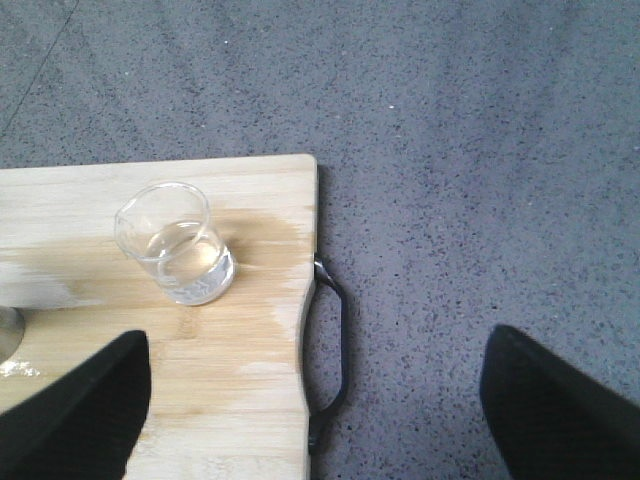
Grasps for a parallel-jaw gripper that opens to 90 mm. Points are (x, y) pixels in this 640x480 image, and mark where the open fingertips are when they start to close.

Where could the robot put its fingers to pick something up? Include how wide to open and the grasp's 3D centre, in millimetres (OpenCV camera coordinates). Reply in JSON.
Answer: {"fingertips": [[116, 272], [239, 224]], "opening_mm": 71, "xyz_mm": [-80, 10, 274]}

